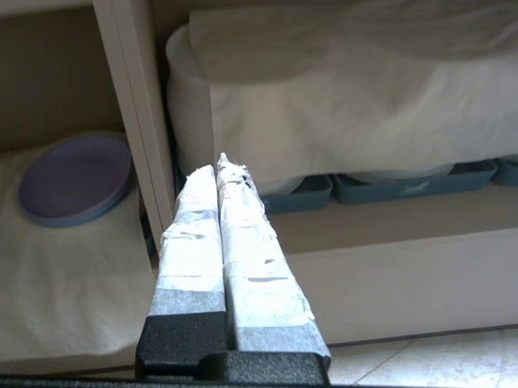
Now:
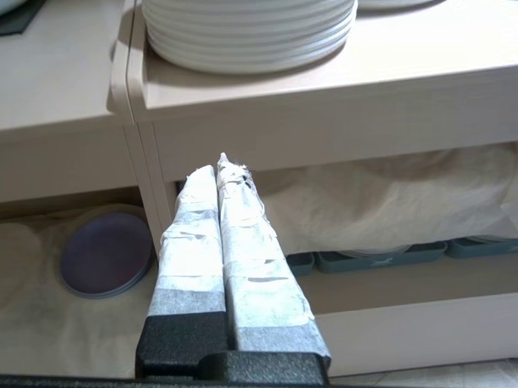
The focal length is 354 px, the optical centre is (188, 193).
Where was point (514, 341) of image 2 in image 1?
out of view
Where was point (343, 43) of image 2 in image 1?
out of view
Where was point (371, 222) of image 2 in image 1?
[408, 122]
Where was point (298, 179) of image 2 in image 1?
[315, 61]
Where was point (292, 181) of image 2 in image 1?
[307, 64]
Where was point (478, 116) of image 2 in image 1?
out of view
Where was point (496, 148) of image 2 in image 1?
out of view
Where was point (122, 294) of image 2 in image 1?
[92, 222]
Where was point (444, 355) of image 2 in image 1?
[485, 314]
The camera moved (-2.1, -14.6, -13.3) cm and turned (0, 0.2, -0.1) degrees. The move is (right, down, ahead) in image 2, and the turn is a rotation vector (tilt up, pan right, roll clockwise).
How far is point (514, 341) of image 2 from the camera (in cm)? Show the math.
Same point in image 1: out of view, so can't triangulate
Estimated depth ≈ 79.8 cm
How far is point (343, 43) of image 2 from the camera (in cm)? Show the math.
Same point in image 1: out of view, so can't triangulate
Estimated depth ≈ 37.4 cm
